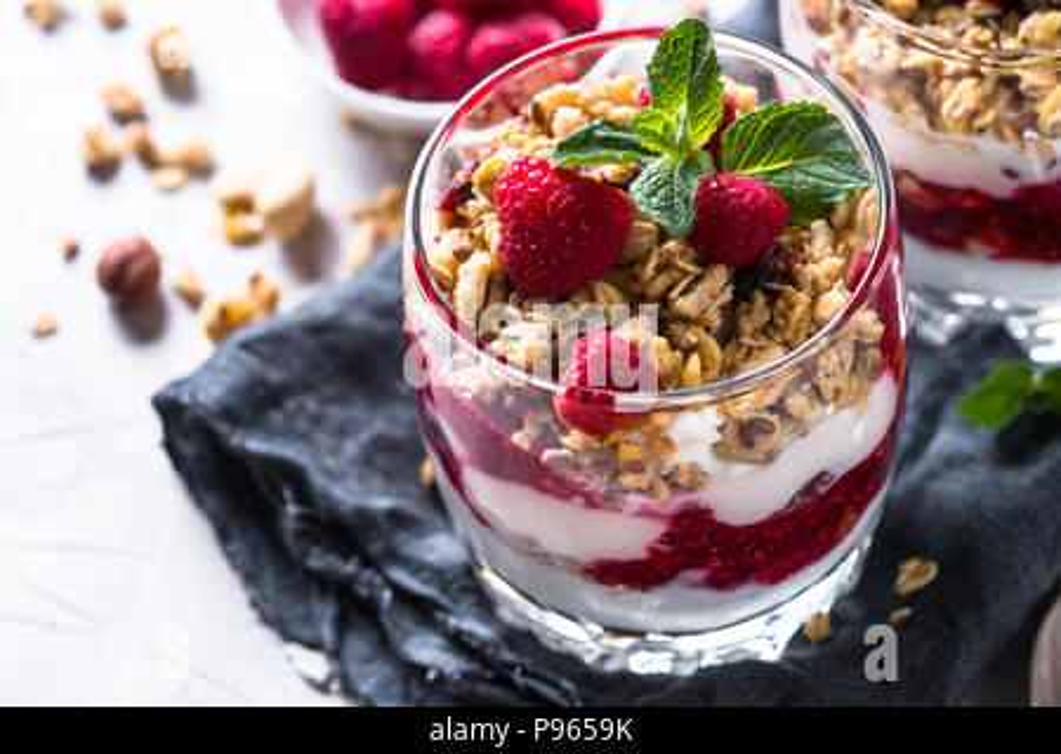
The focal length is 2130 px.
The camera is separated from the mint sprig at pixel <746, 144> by 341 mm.
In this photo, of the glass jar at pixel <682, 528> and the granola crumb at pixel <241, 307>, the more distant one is the granola crumb.
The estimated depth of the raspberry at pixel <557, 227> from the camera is 330 mm.
